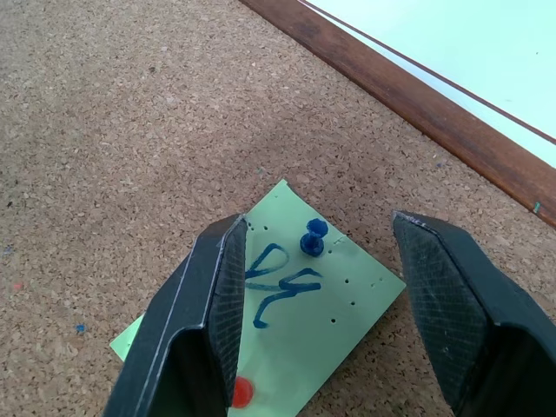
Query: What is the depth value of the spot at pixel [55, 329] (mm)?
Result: Approx. 104 mm.
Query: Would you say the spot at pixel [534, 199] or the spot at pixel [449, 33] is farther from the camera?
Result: The spot at pixel [449, 33].
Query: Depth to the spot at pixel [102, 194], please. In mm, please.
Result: Approx. 124 mm.
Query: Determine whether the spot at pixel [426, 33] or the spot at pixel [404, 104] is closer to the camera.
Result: The spot at pixel [404, 104].
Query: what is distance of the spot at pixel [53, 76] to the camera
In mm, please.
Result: Approx. 152 mm.
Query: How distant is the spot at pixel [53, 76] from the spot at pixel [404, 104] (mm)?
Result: Approx. 152 mm.
